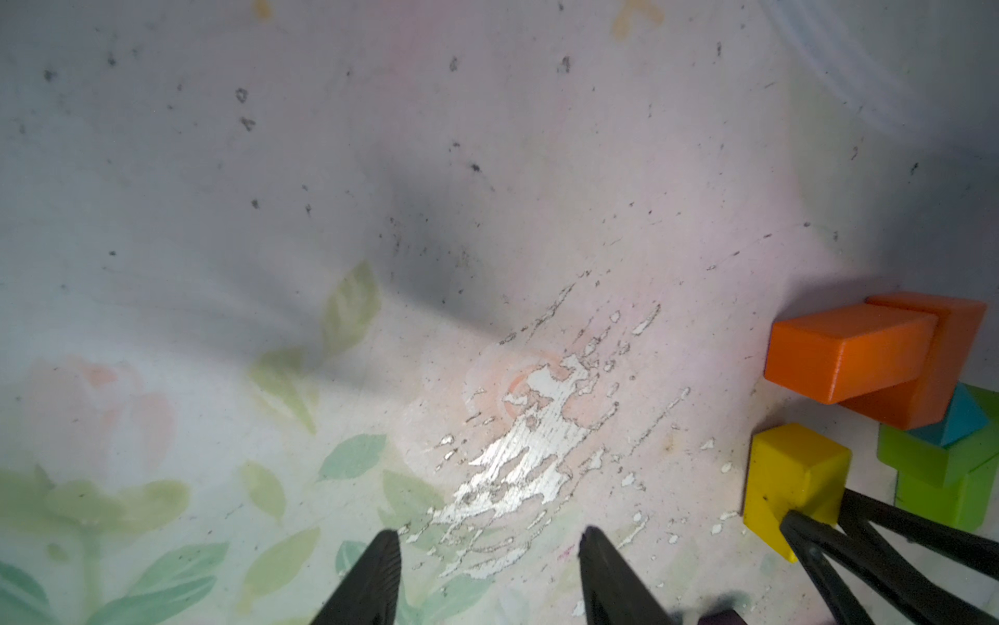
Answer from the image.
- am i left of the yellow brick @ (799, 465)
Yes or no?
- Yes
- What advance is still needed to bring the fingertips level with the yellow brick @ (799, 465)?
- 2.4in
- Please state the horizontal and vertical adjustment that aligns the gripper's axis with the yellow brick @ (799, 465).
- 5.9in right, then 1.7in down
